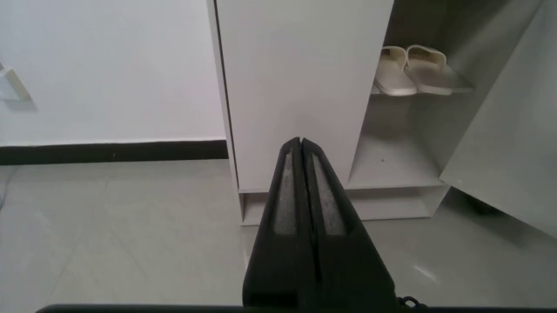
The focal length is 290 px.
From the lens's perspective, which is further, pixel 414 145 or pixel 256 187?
pixel 414 145

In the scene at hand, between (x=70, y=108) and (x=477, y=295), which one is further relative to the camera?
(x=70, y=108)

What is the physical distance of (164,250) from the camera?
75.4 cm

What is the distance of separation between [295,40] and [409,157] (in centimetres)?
51.3

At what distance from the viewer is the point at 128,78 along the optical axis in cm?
79.2

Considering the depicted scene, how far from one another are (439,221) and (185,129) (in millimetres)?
825

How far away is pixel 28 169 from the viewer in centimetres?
96.0

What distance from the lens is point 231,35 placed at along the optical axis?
43.4cm

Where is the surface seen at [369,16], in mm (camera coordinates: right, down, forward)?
(140, -218, 436)

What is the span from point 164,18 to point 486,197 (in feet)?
2.881

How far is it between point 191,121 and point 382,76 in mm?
575

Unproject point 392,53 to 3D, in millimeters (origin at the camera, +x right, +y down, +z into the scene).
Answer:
(264, -244, 658)

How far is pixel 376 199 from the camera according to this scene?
0.862 metres

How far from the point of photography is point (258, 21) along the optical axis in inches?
16.69

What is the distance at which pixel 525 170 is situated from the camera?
0.586 meters

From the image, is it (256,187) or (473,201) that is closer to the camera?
(256,187)

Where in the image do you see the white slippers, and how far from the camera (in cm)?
(416, 70), 63.9 cm

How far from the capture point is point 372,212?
2.736ft
